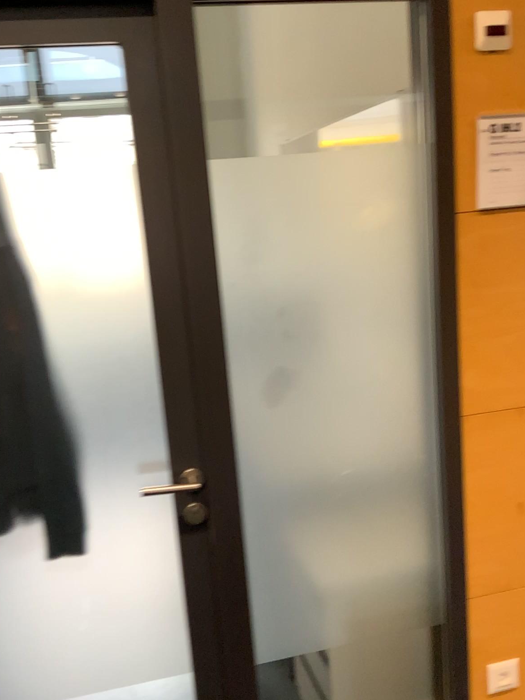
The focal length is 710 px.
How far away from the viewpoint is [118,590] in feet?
5.54

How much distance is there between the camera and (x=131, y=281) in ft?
5.16

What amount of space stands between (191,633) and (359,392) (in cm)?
71

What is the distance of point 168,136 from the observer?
150 cm

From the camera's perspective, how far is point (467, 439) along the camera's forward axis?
1.81 m

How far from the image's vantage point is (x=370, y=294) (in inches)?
67.0

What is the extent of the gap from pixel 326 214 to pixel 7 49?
2.47ft

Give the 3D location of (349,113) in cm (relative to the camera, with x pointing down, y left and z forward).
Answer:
(-111, -41, 334)

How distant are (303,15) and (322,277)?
8.10 ft

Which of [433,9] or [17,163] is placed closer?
[17,163]

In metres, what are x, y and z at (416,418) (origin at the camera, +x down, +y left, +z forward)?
(0.17, -0.39, 1.79)

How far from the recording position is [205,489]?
5.40 feet

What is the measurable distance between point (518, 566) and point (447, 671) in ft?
1.13

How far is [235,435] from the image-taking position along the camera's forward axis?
1.67m

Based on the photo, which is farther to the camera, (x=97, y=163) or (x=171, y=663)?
(x=171, y=663)

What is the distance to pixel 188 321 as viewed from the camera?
1574 millimetres

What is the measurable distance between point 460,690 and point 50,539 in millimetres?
1173

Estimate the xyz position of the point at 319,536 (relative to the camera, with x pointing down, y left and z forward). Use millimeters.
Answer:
(466, -143, 1784)

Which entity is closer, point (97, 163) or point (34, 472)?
point (97, 163)

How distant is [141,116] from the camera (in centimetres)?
149

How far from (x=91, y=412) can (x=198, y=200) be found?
0.53m

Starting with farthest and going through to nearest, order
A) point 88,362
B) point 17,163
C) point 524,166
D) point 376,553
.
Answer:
point 376,553, point 524,166, point 88,362, point 17,163

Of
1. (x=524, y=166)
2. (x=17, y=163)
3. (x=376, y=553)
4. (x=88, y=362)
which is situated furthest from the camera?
(x=376, y=553)
